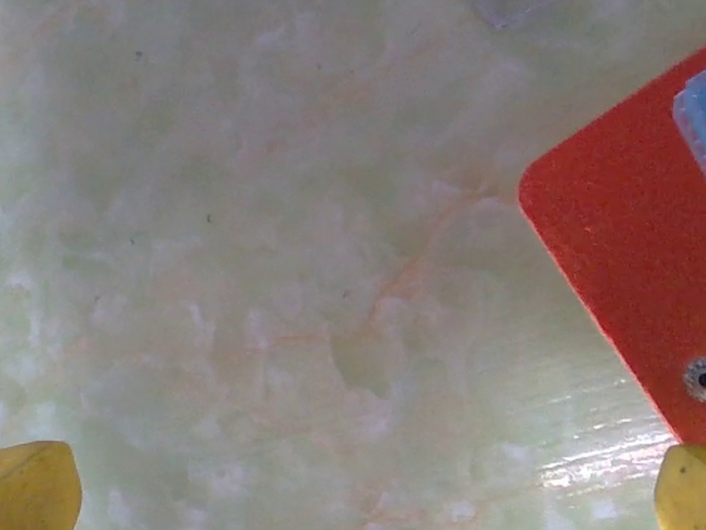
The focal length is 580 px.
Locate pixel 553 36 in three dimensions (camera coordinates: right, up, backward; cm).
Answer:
(4.2, 4.8, -12.0)

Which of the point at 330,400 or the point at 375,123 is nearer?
the point at 375,123

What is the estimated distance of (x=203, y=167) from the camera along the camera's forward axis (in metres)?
0.157

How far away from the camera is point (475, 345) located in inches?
5.59

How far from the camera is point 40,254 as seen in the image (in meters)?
0.187

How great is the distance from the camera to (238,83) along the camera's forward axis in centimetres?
14.8

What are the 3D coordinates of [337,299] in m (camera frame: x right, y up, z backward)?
(-0.004, -0.009, -0.152)

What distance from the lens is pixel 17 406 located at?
0.686ft

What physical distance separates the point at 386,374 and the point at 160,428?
81mm

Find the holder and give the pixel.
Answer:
[672,270]

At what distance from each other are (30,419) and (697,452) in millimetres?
208

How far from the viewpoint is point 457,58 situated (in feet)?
0.419

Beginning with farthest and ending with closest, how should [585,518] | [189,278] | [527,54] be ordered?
[189,278] → [585,518] → [527,54]

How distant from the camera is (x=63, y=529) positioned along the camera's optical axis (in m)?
0.093

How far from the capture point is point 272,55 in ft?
0.469

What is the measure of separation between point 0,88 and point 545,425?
183 millimetres

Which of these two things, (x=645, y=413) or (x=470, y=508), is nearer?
(x=645, y=413)

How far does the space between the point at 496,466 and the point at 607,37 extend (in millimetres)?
103
